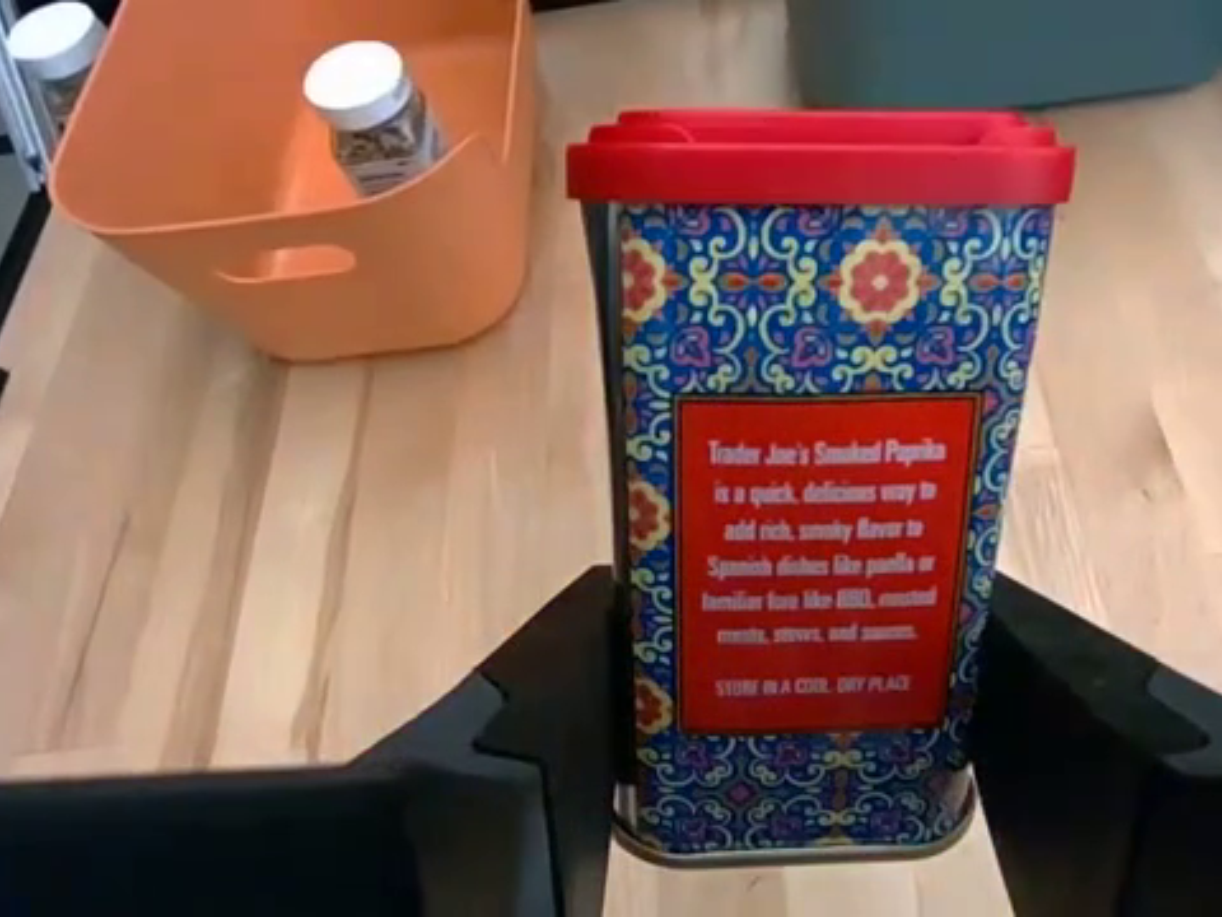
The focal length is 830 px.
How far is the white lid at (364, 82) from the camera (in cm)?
36.8
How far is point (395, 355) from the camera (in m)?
0.429
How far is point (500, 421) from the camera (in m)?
0.403
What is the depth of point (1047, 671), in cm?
7.5
